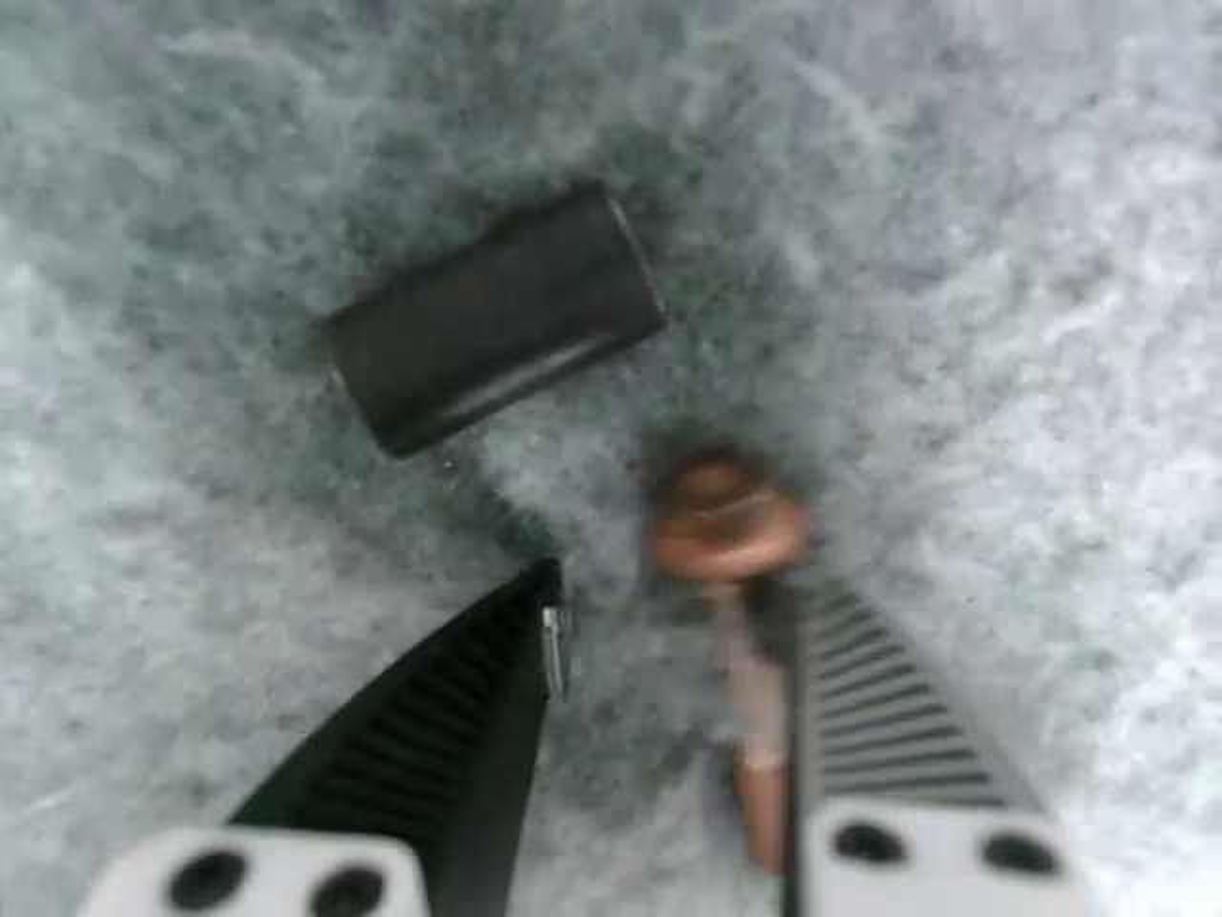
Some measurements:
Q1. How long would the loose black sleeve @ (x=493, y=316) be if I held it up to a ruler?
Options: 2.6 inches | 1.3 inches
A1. 1.3 inches

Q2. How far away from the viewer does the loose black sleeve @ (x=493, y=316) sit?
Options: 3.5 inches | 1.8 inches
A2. 3.5 inches

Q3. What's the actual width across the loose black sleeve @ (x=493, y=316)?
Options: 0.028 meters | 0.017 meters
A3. 0.017 meters

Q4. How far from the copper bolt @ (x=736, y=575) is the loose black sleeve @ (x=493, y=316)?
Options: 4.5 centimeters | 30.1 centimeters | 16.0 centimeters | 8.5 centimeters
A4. 4.5 centimeters

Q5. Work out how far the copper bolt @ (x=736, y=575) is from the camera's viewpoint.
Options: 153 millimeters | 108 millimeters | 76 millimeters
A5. 108 millimeters

